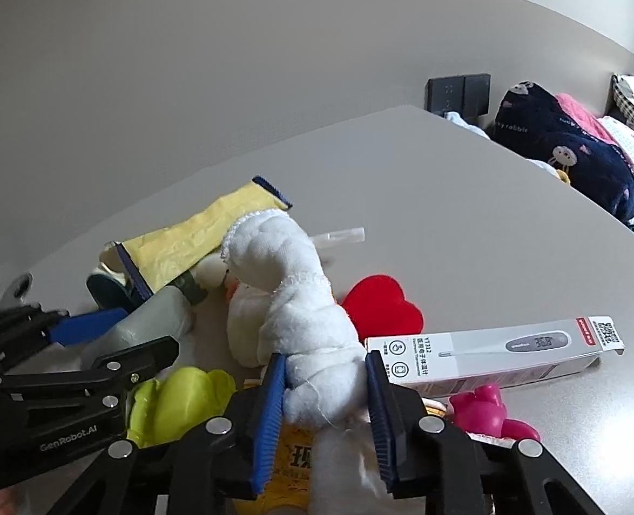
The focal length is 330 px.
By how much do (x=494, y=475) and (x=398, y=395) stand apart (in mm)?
39

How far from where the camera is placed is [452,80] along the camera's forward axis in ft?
1.521

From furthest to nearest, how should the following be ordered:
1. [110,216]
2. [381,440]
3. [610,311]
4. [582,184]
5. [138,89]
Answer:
[582,184], [110,216], [138,89], [610,311], [381,440]

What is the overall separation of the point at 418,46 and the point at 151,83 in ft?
1.190

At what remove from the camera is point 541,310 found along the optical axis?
187mm

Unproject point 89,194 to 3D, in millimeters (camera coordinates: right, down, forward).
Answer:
(-247, -73, 295)

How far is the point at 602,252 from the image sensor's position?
0.216 meters

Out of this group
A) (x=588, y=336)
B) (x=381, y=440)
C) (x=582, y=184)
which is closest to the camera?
(x=381, y=440)

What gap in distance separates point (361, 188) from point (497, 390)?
21.8 centimetres

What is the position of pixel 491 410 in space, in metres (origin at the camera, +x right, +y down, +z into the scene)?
(0.077, 0.066, 0.120)

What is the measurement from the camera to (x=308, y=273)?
135 mm

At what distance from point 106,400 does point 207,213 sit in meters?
0.168

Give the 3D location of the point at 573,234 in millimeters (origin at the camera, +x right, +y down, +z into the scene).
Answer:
(232, -26, 234)

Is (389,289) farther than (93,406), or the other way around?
(389,289)

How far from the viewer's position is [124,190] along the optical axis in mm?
319

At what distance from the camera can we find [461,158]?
13.12 inches

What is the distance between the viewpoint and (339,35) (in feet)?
1.114

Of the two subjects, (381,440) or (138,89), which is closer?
(381,440)

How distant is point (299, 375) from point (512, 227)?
0.231 meters

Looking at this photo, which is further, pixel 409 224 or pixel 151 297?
pixel 409 224

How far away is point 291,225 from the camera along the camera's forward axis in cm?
15.3

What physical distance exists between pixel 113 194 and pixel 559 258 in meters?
0.438

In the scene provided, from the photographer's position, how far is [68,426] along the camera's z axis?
81 mm
